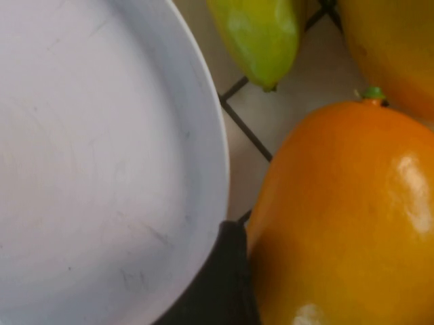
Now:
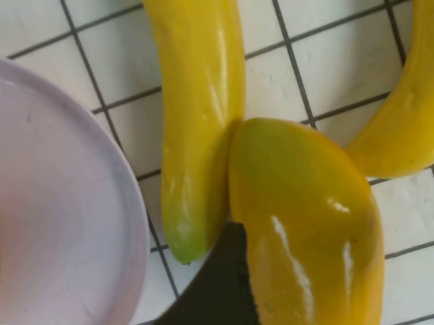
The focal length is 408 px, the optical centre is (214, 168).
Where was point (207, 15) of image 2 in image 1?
out of view
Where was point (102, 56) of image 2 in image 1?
out of view
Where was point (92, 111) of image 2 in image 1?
out of view
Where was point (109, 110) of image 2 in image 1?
out of view
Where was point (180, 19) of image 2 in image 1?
out of view
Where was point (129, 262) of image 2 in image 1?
[180, 134]
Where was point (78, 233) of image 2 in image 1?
[90, 123]
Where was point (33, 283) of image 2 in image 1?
[57, 224]
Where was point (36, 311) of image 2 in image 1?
[77, 263]
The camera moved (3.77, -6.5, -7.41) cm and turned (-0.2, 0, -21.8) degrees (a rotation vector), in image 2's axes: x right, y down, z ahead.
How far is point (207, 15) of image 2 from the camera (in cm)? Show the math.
In image 1: out of view, so can't triangulate
Depth by eye ≈ 16.3 cm
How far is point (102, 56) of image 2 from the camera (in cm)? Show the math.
In image 1: out of view, so can't triangulate
Depth by eye ≈ 20.2 cm
